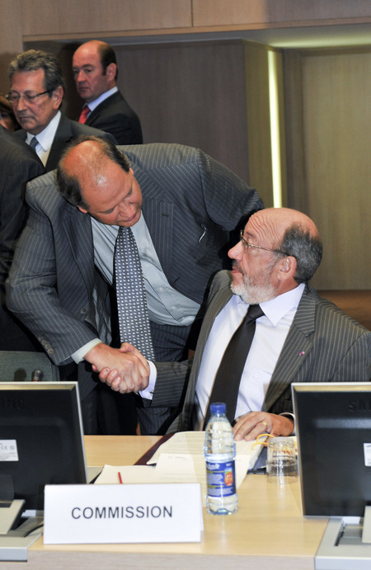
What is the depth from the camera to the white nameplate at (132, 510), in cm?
265.1
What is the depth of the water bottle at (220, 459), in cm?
277.4
